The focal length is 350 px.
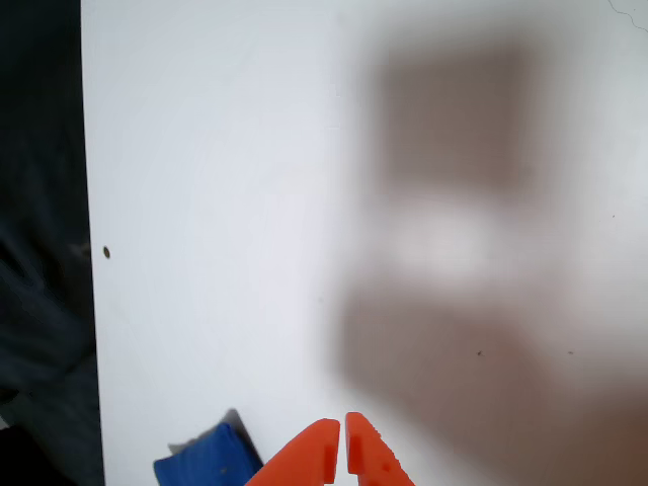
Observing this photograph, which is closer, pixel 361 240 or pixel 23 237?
pixel 361 240

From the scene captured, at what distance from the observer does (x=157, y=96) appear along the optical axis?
0.16 metres

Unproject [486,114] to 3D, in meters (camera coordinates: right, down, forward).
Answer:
(0.037, -0.030, 0.078)

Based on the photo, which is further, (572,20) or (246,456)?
(246,456)

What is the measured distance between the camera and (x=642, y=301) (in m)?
0.07

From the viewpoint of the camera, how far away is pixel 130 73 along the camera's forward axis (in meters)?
0.16

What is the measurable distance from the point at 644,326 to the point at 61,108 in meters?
0.38

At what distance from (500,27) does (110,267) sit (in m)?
0.23

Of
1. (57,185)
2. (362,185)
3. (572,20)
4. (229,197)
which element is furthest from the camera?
(57,185)

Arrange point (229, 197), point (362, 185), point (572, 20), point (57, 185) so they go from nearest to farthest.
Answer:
point (572, 20)
point (362, 185)
point (229, 197)
point (57, 185)

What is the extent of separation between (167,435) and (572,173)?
0.26 meters

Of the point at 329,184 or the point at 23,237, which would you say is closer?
the point at 329,184

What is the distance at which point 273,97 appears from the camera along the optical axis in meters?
0.12

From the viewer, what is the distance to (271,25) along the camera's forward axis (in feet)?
0.38

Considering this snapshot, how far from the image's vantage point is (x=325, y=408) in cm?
14.0

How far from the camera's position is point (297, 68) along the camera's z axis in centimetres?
11.3

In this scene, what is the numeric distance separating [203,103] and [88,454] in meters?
0.77

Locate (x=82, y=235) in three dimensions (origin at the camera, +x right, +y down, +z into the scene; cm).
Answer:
(-24.0, -1.3, 35.4)

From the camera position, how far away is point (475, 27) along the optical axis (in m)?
0.08

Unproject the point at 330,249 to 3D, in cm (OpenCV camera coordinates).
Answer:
(0.3, 0.0, 12.0)

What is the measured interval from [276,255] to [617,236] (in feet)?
0.34

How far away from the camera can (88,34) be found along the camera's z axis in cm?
17.0
